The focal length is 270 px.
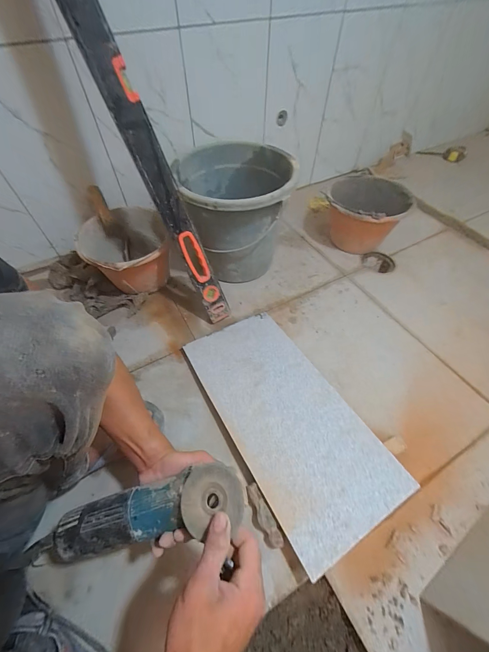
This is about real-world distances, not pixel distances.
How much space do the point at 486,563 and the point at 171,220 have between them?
2.625 ft

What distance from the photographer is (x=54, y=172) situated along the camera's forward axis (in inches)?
28.39

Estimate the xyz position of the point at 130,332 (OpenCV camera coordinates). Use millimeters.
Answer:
(-305, 18, 721)

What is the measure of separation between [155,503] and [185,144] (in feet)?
3.091

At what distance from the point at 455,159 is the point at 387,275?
2.963 feet

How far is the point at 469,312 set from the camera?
760 millimetres

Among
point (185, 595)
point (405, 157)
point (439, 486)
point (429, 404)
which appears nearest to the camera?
point (185, 595)

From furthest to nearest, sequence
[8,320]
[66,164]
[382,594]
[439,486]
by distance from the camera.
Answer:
[66,164] → [439,486] → [382,594] → [8,320]

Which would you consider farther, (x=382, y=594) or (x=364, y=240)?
(x=364, y=240)

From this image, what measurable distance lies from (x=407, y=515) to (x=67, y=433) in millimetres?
563

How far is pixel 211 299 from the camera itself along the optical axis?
690 millimetres

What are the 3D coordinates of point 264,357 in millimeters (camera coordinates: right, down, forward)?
(47, 75, 649)

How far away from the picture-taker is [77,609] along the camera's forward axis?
1.325 feet

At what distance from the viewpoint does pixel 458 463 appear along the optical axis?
1.733ft

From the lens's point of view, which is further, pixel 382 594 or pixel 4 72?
pixel 4 72

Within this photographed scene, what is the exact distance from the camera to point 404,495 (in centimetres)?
46.5

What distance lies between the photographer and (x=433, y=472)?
517mm

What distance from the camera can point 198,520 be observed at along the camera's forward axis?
0.313 m

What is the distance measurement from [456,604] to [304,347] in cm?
46.8

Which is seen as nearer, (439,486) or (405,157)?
(439,486)

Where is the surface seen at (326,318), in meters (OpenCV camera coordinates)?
(0.221, -0.021, 0.735)

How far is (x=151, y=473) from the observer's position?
39.2cm

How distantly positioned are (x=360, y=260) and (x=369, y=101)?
0.613 m
